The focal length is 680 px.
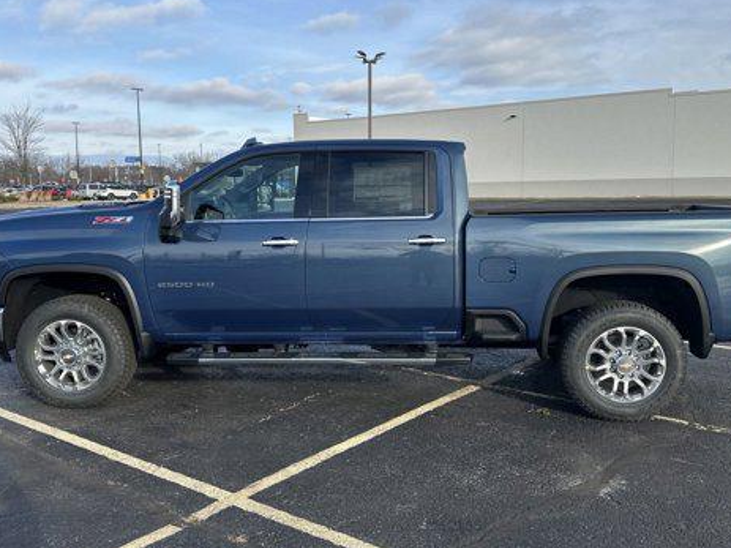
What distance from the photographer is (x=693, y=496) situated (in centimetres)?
361

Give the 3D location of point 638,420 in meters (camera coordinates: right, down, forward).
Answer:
(1.90, 1.02, 4.71)

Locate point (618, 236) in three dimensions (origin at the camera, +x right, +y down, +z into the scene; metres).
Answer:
(1.71, -0.26, 4.56)

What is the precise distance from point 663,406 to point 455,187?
7.06 feet

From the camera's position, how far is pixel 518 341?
480 cm

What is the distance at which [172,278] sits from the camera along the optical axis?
4.86m

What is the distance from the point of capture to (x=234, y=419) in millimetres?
4823

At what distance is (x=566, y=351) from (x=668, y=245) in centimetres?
99

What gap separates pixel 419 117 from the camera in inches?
2305

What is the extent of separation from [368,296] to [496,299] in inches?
35.2

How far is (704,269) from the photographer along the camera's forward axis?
452 cm

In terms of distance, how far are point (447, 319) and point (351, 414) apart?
970 mm

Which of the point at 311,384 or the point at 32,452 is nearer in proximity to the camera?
the point at 32,452

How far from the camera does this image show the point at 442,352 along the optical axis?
493 centimetres

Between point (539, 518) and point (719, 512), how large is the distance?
929 mm

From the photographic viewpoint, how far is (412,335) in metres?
4.93

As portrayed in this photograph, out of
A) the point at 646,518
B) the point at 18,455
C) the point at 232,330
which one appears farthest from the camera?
the point at 232,330

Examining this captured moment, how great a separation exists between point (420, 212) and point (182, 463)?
2.28 m

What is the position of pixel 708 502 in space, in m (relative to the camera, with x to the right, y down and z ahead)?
(1.80, 1.20, 3.54)

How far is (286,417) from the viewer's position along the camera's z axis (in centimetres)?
483

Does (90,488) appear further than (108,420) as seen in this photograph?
No

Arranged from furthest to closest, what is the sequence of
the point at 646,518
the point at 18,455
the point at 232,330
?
the point at 232,330 → the point at 18,455 → the point at 646,518

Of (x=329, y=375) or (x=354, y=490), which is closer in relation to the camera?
(x=354, y=490)
